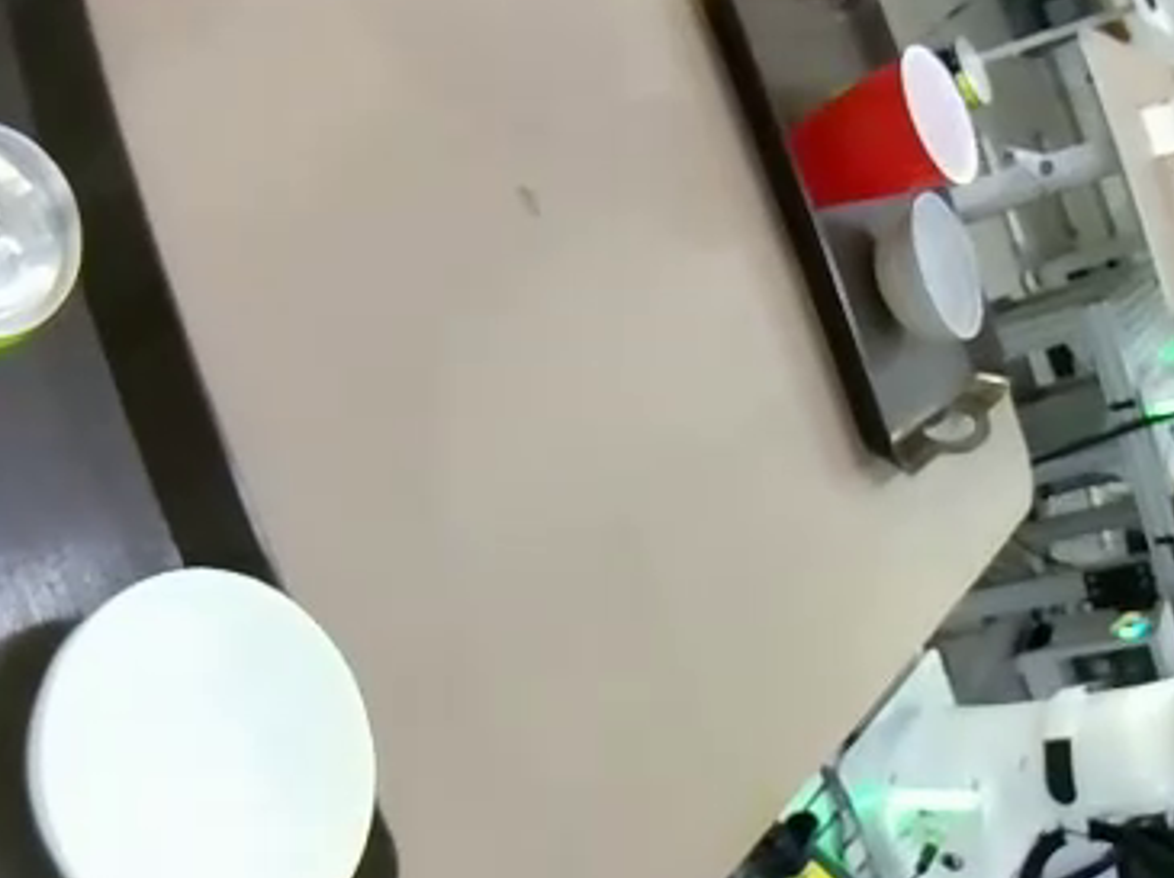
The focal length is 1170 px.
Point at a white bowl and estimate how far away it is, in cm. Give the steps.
Pixel: (927, 265)
Edges: (907, 210), (950, 338)
Size in the image = √((950 - 907)² + (338 - 210)²) = 135 px
True size ≈ 9.7 cm
Depth = focal length · true size / size in the image = 1170 · 9.7 / 135 = 84.1 cm
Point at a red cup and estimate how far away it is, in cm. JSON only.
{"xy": [889, 136], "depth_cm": 76.3}
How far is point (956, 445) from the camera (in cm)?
85.0
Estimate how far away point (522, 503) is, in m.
0.51
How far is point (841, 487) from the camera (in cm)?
75.3
